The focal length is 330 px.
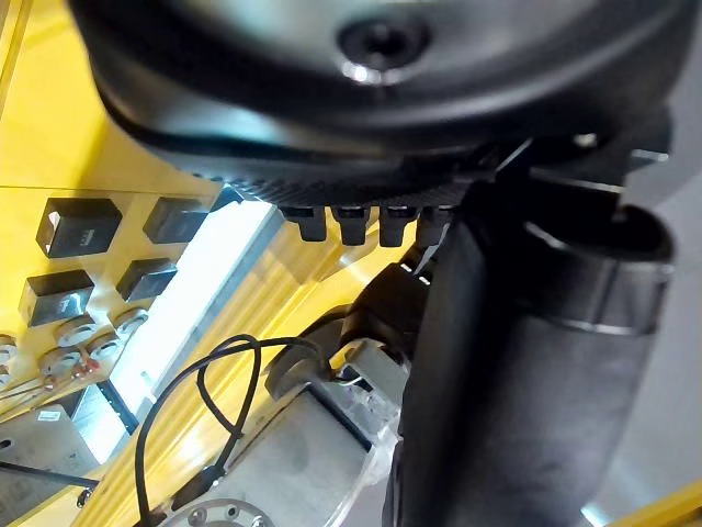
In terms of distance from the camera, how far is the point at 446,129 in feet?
0.16

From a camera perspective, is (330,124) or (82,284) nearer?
(330,124)

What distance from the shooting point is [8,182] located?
51.2 centimetres

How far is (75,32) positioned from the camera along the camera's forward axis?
1.417ft

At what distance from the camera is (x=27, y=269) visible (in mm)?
663

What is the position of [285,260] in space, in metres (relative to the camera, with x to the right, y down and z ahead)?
(-0.061, -0.016, 0.245)

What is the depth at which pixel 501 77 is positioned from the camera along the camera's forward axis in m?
0.04

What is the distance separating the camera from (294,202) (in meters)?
0.09

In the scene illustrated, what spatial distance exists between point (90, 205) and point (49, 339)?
0.48 m

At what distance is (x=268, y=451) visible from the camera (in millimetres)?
228

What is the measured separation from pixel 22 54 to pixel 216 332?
18.29 inches

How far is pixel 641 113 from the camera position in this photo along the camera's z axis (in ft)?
0.15

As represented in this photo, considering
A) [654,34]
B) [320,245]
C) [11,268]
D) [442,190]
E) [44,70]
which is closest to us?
[654,34]

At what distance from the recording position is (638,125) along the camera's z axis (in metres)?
0.05

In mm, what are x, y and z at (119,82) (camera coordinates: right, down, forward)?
(-37, -30, 49)

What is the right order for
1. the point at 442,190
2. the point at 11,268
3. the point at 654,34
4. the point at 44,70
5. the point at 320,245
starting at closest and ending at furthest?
the point at 654,34
the point at 442,190
the point at 320,245
the point at 44,70
the point at 11,268

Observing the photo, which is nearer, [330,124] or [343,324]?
[330,124]

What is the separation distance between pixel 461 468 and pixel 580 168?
0.181 feet

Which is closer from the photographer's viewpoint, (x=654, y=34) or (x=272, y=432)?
(x=654, y=34)

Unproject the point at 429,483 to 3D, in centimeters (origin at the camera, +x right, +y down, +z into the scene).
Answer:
(1.3, 4.2, 6.8)

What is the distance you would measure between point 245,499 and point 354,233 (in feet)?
0.64

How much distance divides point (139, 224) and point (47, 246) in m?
0.20

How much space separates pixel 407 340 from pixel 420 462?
15.8cm
